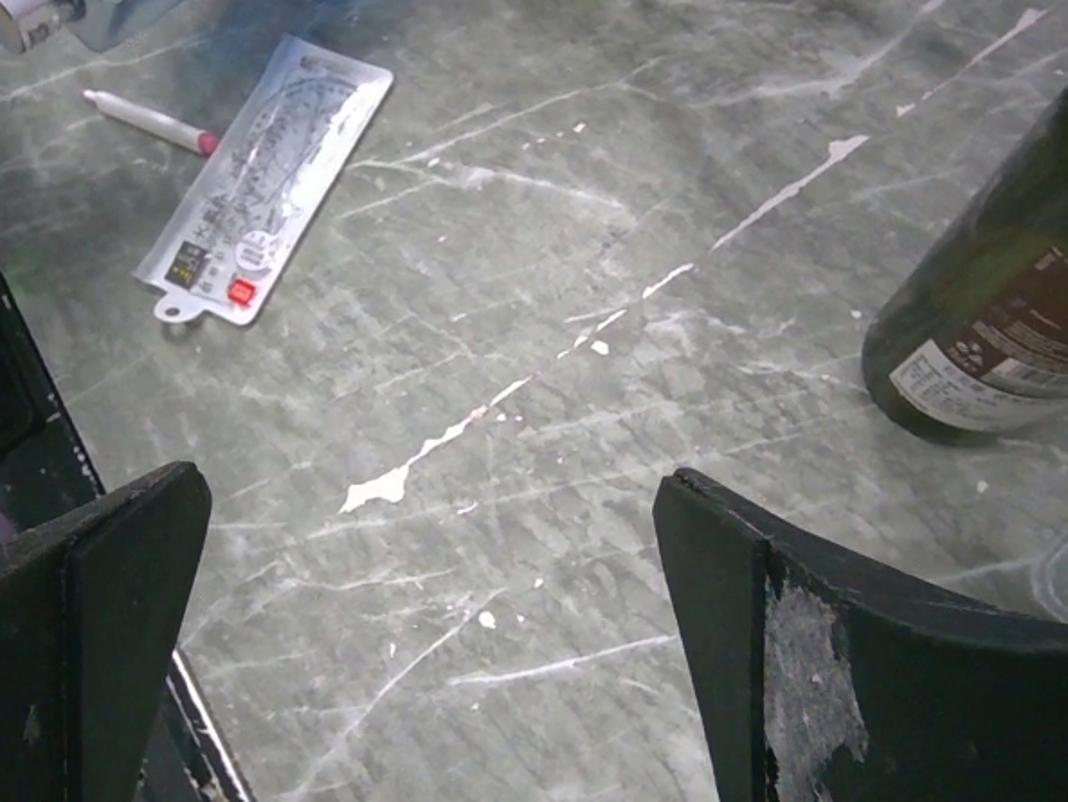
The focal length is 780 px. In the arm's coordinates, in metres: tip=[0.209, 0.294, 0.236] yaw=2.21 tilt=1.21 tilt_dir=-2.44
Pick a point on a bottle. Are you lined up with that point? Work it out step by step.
Bottle: pixel (1054, 294)
Spot straight below the gripper: (535, 586)
Gap right in the image ≈ 0.162 m
Gap up in the image ≈ 0.065 m
Image right, in the arm's axes = (cos(yaw), sin(yaw)) = (cos(2.21), sin(2.21)) = (-0.597, 0.803)
Image up, in the arm's axes = (-sin(yaw), cos(yaw)) = (-0.803, -0.597)
Move = gap right * image right + gap up * image up = 0.162 * (-0.597, 0.803) + 0.065 * (-0.803, -0.597) = (-0.149, 0.091) m
Target = tip + move = (0.209, 0.294) + (-0.149, 0.091) = (0.060, 0.385) m
Length of the move = sqrt((-0.149)^2 + 0.091^2) = 0.175 m
Lined up (within 0.02 m)? 0.175 >= 0.02, so no
